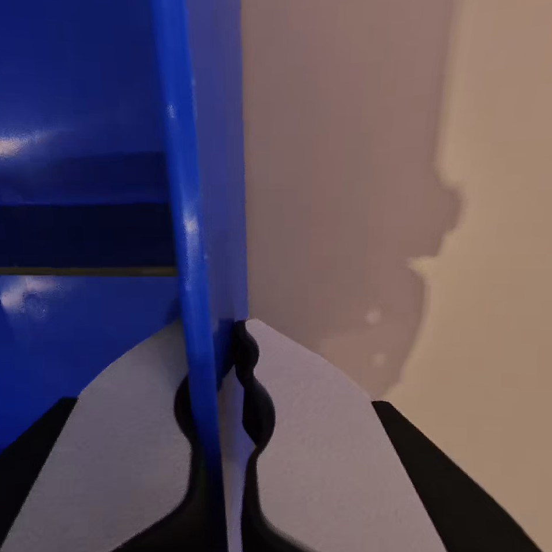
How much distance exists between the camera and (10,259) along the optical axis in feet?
0.396

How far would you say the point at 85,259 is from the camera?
119 mm

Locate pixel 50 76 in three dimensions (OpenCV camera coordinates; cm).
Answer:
(-7.5, -6.3, 15.9)

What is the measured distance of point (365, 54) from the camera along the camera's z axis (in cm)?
15.4

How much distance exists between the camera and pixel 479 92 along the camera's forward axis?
0.154 m

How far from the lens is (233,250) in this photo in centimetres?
11.9

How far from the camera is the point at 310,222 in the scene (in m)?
0.172

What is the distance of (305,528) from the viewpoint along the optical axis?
0.064 meters

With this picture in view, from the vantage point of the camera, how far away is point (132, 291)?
0.590 feet

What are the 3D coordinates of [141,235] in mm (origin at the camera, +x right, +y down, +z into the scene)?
(-40, -10, 136)

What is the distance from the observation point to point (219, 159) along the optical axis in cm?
9.9
